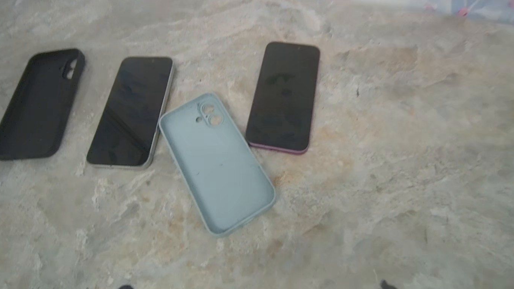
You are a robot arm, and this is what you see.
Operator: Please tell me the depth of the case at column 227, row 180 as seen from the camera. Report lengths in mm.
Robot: 267
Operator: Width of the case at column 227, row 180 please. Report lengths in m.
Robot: 0.075
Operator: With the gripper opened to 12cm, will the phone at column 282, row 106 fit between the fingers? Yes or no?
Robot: Yes.
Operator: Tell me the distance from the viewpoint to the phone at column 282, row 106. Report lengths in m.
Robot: 0.297
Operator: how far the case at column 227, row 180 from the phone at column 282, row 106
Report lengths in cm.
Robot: 10.3
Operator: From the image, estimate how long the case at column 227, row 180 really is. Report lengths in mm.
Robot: 154
